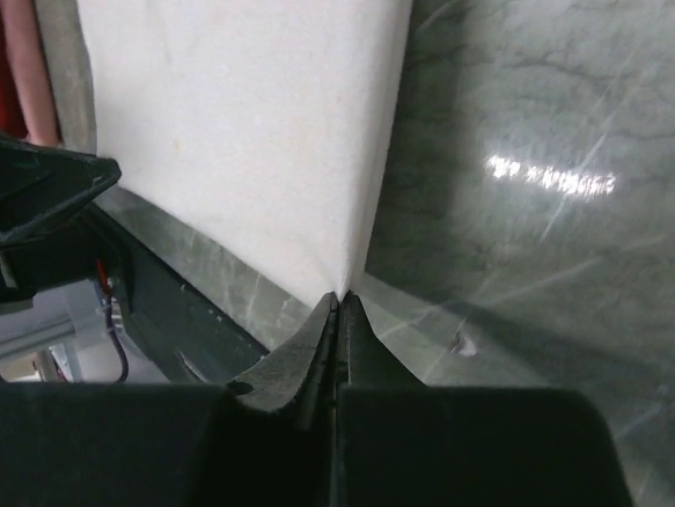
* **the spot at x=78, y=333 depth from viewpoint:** 78.0 centimetres
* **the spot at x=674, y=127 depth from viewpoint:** 9.3 centimetres
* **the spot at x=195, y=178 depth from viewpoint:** 26.8 centimetres
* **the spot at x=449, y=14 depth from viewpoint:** 12.5 centimetres
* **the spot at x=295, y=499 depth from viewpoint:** 6.6 centimetres
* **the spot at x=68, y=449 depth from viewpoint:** 3.2 centimetres
